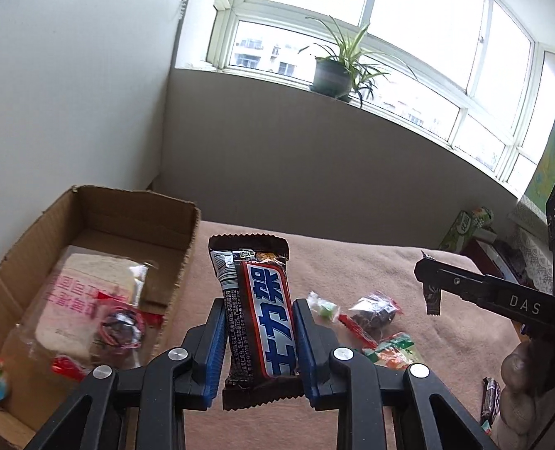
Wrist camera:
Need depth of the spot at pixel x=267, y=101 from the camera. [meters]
It's roughly 0.624 m from the lens.
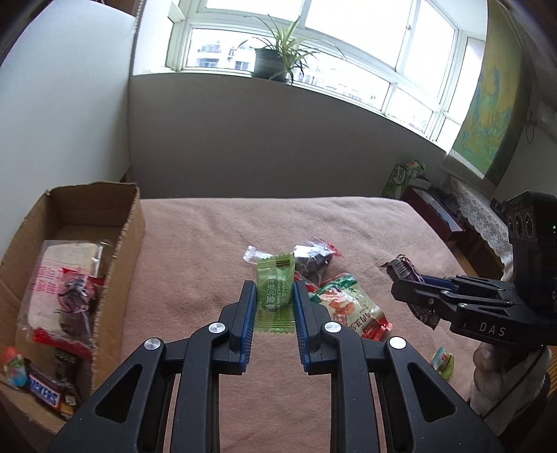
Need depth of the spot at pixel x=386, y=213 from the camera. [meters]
It's roughly 0.414 m from the lens.
